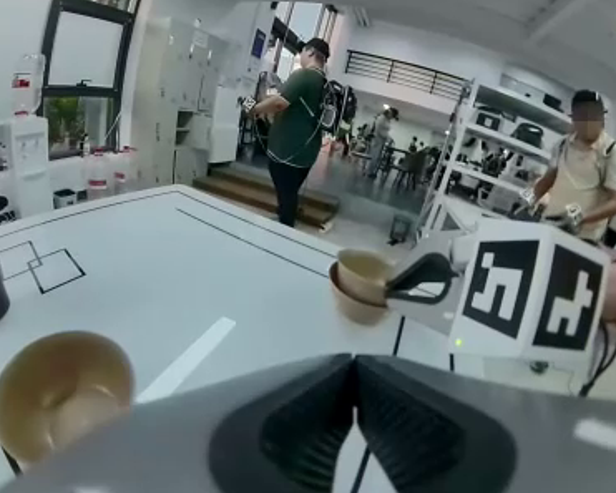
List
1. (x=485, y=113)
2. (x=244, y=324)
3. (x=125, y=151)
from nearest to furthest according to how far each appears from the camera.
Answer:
(x=244, y=324) → (x=485, y=113) → (x=125, y=151)

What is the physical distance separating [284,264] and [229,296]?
12.5cm

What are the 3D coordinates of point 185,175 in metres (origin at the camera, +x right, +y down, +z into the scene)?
(-1.521, -0.847, 2.915)

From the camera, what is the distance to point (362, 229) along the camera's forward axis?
293.9cm

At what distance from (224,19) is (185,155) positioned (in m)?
2.086

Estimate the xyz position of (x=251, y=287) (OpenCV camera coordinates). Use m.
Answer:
(-0.083, 0.061, 0.370)

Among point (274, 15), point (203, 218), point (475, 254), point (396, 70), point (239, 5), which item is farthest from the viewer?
point (396, 70)

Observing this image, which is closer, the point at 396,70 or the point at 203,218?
the point at 203,218

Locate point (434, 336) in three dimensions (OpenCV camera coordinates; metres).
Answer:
(0.180, 0.135, 0.328)

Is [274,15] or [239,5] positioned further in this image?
[274,15]

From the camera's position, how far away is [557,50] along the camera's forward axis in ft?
4.870

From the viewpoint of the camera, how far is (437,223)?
190.7 cm

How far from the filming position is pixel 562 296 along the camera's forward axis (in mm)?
84

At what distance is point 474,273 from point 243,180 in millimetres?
3322

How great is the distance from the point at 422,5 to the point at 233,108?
8.967 feet

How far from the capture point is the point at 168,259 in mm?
387

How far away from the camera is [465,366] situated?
0.280 m

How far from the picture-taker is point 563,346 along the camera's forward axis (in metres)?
0.086

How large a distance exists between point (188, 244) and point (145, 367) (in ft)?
0.823

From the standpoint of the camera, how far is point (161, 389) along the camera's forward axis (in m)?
0.208

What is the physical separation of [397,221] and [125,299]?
2827 mm

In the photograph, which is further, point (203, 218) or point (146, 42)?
point (146, 42)

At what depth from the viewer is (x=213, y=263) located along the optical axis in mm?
405
